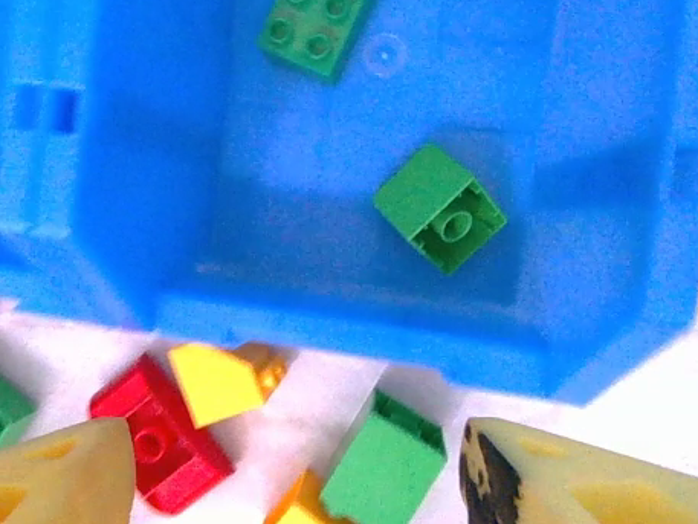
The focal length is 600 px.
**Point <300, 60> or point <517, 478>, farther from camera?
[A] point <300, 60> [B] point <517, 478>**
[A]

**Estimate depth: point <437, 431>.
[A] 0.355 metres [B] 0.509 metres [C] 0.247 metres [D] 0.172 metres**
[C]

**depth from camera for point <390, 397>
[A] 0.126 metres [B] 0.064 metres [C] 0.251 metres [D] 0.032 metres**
[C]

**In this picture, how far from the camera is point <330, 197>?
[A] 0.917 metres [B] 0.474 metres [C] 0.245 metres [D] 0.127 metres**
[C]

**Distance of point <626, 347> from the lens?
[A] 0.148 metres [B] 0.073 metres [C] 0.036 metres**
[A]

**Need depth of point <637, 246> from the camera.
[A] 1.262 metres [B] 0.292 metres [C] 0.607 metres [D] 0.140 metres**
[D]

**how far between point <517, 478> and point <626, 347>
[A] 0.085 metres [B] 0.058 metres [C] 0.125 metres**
[A]

